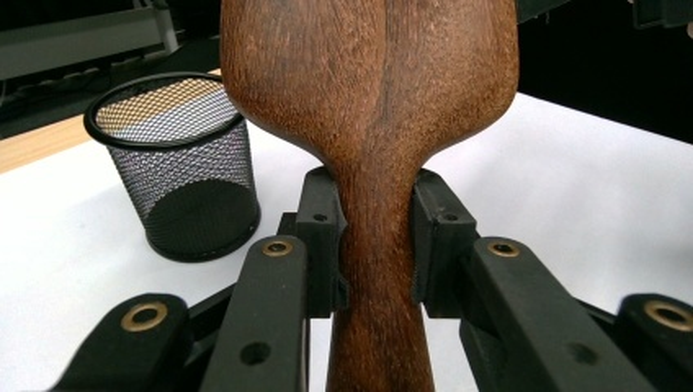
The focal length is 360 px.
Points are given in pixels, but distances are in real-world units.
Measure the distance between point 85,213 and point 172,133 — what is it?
106 mm

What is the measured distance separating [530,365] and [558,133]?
0.425 meters

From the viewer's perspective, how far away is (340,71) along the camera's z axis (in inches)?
3.20

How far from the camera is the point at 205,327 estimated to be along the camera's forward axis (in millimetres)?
66

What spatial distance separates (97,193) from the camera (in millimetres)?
286

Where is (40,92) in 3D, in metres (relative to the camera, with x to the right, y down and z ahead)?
(-1.358, -0.461, 1.558)

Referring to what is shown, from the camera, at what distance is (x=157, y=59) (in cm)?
182.6

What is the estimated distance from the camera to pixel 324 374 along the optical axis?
192 mm

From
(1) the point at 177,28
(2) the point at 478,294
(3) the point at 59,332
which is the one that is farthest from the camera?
(1) the point at 177,28

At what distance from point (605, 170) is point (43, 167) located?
0.524 m

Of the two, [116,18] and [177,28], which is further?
[177,28]

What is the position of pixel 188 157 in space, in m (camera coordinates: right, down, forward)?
(-0.085, -0.021, 0.190)

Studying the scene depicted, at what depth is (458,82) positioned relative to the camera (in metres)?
0.085

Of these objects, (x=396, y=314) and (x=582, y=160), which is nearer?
(x=396, y=314)

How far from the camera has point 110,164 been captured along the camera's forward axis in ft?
1.031

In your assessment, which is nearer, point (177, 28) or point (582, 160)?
point (582, 160)

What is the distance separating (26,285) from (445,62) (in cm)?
27.6

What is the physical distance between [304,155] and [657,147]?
38.9 centimetres

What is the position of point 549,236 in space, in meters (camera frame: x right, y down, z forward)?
(0.162, 0.032, 0.281)

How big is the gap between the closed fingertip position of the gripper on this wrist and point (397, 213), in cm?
3.2

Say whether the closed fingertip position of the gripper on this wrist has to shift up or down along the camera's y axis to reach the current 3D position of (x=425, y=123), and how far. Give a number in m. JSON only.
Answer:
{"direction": "up", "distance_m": 0.024}

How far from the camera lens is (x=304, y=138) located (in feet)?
0.271

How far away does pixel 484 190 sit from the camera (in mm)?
318

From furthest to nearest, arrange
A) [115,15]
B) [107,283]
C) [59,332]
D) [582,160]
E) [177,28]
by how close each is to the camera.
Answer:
[177,28]
[115,15]
[582,160]
[107,283]
[59,332]

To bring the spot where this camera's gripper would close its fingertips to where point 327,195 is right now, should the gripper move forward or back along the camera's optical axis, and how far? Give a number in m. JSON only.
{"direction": "back", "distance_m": 0.031}

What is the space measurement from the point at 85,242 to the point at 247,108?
0.779ft

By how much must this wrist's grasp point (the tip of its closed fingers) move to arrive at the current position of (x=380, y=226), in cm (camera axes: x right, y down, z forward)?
(-0.2, -0.1, -3.3)
